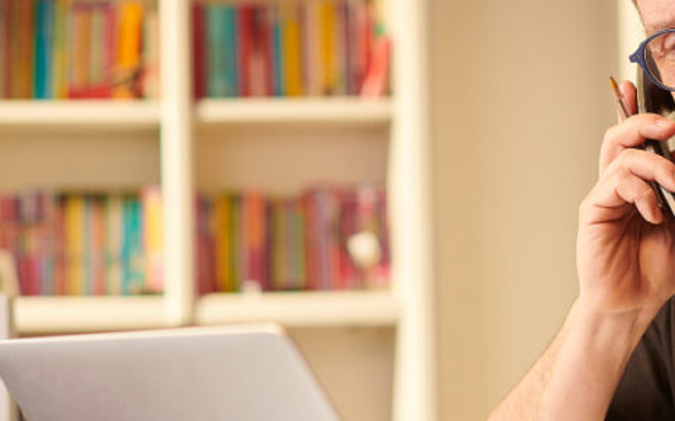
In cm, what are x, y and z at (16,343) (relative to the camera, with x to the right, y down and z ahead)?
(-19, 8, 83)

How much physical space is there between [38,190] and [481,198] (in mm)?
1076

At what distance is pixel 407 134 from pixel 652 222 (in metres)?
1.75

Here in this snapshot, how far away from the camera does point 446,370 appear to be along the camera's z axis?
10.9 feet

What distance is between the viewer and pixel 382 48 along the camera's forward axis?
122 inches

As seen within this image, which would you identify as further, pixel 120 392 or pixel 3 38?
pixel 3 38

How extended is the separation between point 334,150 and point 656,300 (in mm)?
2072

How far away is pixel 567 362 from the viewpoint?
1295 mm

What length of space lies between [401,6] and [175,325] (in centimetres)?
88

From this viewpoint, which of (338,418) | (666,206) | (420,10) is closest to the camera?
(338,418)

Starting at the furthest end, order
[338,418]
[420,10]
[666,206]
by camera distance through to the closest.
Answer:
[420,10] > [666,206] > [338,418]

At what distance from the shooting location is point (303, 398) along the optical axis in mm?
665

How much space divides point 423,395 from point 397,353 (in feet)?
0.92

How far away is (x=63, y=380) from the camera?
806 mm

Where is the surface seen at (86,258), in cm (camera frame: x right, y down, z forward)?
(-57, 11, 312)

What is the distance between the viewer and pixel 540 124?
11.0 ft

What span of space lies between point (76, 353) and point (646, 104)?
33.2 inches

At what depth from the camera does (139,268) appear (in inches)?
122

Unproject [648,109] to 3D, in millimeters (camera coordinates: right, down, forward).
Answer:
(342, -111, 1453)

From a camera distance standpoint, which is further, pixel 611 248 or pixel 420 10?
pixel 420 10

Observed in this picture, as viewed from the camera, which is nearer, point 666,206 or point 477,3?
point 666,206

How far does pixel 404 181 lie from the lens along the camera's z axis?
3.03 meters

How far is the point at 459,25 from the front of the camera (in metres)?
3.38
